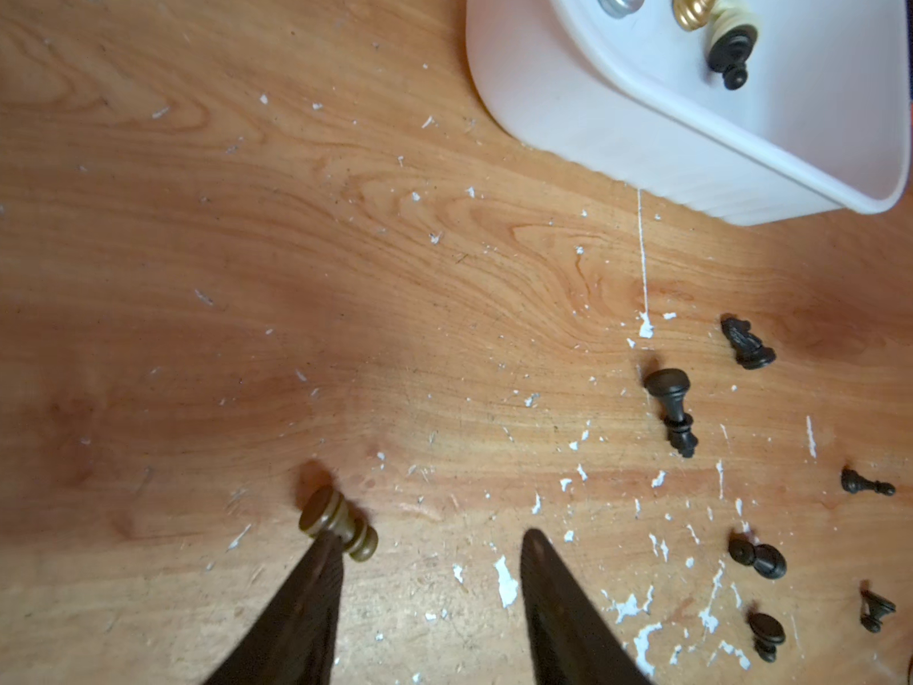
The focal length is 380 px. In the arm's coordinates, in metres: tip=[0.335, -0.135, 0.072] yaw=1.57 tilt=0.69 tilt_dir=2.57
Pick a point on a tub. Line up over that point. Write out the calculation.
Tub: at (585, 119)
Going straight down, the gripper lands at: (371, 489)
Gap right in the picture: about 0.070 m
Gap up in the picture: about 0.129 m
Picture right, in the arm's axes = (cos(yaw), sin(yaw)) = (cos(1.57), sin(1.57)) = (0.001, 1.000)
Picture up, in the arm's axes = (-sin(yaw), cos(yaw)) = (-1.000, 0.001)
Move = gap right * picture right + gap up * picture up = 0.070 * (0.001, 1.000) + 0.129 * (-1.000, 0.001) = (-0.129, 0.070) m
Target = tip + move = (0.335, -0.135) + (-0.129, 0.070) = (0.206, -0.065) m
Distance to move = sqrt((-0.129)^2 + 0.070^2) = 0.147 m
Lined up to begin with (within 0.02 m)? 0.147 >= 0.02, so no
